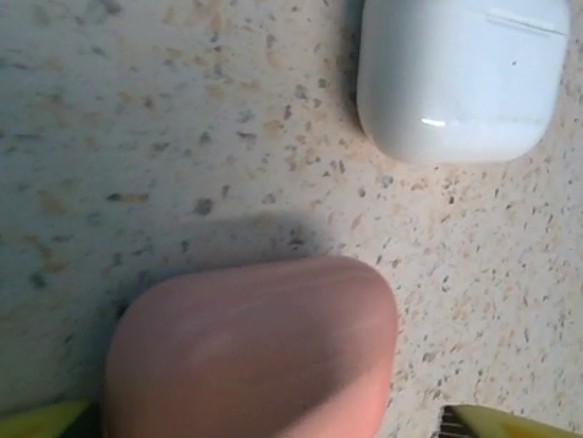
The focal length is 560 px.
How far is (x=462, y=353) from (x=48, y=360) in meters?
0.123

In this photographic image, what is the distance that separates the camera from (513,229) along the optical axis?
0.175 meters

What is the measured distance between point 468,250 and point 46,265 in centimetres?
11.6

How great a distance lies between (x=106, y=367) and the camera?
0.290 feet

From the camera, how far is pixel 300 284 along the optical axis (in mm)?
98

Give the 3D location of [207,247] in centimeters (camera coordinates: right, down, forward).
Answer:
(-1.6, 0.5, 10.3)

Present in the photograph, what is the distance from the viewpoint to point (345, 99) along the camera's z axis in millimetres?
119

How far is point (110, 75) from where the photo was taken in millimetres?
86

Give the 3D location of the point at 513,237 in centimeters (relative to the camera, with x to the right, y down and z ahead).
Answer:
(6.8, 0.6, 17.6)

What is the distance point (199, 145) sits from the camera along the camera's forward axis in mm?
98

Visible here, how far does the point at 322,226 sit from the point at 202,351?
0.047 metres

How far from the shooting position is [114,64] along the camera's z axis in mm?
86

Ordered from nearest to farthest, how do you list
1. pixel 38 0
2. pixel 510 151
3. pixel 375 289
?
pixel 38 0 < pixel 375 289 < pixel 510 151

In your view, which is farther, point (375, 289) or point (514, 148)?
point (514, 148)

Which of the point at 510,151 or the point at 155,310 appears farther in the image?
the point at 510,151

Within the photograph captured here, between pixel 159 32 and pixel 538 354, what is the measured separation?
0.178 metres

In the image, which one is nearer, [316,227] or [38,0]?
[38,0]

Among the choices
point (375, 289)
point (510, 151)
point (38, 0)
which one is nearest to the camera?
point (38, 0)

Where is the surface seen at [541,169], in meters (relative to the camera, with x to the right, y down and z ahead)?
(0.079, -0.015, 0.180)

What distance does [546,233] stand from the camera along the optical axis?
0.191m

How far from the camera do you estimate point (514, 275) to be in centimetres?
18.1

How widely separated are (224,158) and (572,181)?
0.143 m
